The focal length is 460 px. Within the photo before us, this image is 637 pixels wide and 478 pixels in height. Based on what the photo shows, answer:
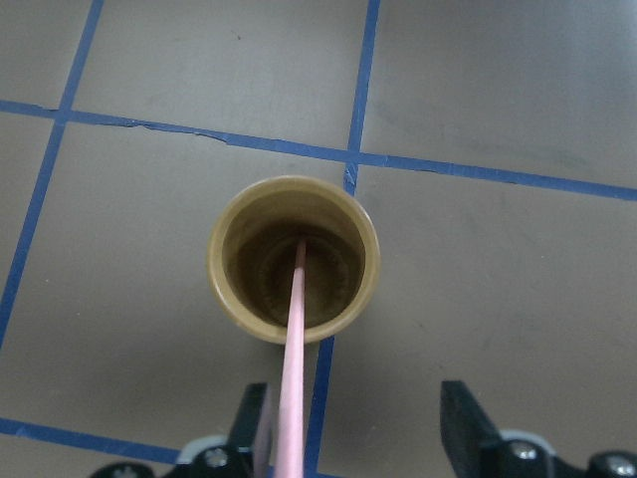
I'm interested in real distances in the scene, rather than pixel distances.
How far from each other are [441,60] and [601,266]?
20.6 centimetres

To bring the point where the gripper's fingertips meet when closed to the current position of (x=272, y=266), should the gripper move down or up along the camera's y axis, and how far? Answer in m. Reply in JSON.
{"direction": "up", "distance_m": 0.038}

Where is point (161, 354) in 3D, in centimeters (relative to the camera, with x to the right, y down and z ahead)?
(-11.8, 8.6, 33.3)

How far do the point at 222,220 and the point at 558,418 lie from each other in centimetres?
27.1

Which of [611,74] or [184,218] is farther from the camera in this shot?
[611,74]

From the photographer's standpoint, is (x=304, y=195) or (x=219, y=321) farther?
(x=219, y=321)

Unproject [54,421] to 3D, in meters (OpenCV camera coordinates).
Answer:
(-0.191, 0.131, 0.323)

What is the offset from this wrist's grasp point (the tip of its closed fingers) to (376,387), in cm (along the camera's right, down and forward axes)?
(2.6, 4.8, 16.7)

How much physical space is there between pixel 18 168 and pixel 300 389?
0.322 metres

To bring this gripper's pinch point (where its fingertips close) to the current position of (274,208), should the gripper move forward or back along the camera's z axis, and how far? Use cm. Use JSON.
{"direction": "forward", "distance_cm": 9.6}

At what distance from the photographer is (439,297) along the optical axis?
340 millimetres

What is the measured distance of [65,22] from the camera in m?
0.396

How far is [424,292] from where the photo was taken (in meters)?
0.341

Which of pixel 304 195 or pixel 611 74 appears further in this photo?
pixel 611 74

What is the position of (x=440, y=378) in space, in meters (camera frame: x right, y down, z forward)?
(0.083, 0.102, 0.328)

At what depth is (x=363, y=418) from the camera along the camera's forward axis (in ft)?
1.056

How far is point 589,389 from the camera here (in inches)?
12.79

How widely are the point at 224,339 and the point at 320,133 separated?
17.6cm

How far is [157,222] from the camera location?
355 millimetres

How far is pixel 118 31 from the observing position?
0.393 meters

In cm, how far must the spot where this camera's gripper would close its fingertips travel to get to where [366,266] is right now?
7.8

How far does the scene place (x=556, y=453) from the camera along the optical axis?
1.035 ft

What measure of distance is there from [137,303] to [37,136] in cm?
16.4

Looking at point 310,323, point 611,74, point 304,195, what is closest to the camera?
point 304,195

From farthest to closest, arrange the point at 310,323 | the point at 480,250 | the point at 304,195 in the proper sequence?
the point at 480,250 → the point at 310,323 → the point at 304,195

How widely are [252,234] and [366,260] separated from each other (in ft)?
0.261

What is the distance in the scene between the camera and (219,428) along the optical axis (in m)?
0.321
